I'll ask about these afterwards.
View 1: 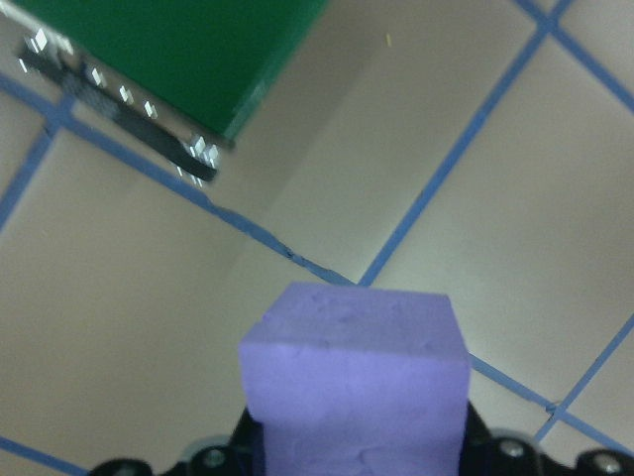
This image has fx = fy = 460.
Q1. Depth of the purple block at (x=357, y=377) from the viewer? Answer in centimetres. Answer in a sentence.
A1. The camera sees the purple block at (x=357, y=377) at a depth of 11.7 centimetres.

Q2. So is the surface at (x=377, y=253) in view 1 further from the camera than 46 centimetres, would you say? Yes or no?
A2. no

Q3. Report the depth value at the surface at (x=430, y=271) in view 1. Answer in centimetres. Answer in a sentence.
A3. The range from the camera to the surface at (x=430, y=271) in view 1 is 36.3 centimetres.

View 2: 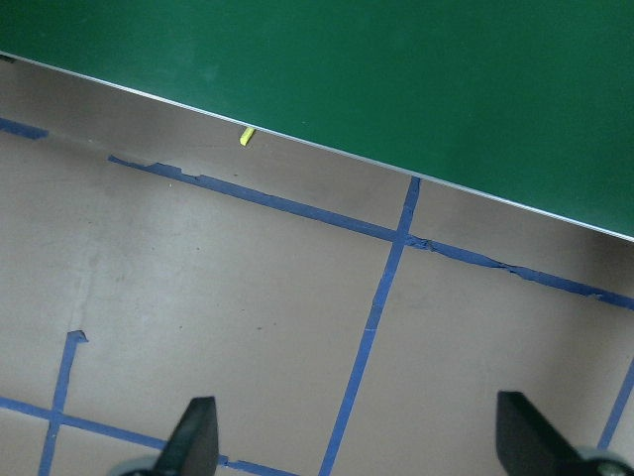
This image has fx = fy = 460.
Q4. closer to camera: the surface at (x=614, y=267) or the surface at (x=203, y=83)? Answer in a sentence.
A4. Of the surface at (x=614, y=267) and the surface at (x=203, y=83), the shallower in depth is the surface at (x=203, y=83).

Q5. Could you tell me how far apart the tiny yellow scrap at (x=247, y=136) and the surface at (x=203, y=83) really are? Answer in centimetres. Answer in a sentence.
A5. The distance separating the tiny yellow scrap at (x=247, y=136) and the surface at (x=203, y=83) is roughly 7.3 centimetres.

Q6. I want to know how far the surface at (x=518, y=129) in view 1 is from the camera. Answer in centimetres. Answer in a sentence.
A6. The surface at (x=518, y=129) in view 1 is at a depth of 34.3 centimetres.

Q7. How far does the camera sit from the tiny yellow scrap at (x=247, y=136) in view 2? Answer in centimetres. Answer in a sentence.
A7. The distance between the lens and the tiny yellow scrap at (x=247, y=136) in view 2 is 37.2 centimetres.

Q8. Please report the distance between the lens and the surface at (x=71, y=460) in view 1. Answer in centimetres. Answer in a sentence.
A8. Relative to the camera, the surface at (x=71, y=460) in view 1 sits at a depth of 35.7 centimetres.

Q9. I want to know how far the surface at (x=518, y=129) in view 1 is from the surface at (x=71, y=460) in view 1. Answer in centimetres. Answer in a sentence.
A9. distance from the surface at (x=518, y=129) in view 1 to the surface at (x=71, y=460) in view 1 is roughly 42.8 centimetres

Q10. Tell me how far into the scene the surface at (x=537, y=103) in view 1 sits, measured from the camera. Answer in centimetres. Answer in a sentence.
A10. The range from the camera to the surface at (x=537, y=103) in view 1 is 34.0 centimetres.

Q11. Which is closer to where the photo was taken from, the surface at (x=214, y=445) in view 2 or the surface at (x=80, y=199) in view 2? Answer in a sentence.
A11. Out of the surface at (x=214, y=445) in view 2 and the surface at (x=80, y=199) in view 2, closest to the camera is the surface at (x=214, y=445) in view 2.

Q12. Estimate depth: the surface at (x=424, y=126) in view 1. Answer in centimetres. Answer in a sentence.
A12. The camera's distance to the surface at (x=424, y=126) in view 1 comes out to 33.1 centimetres.

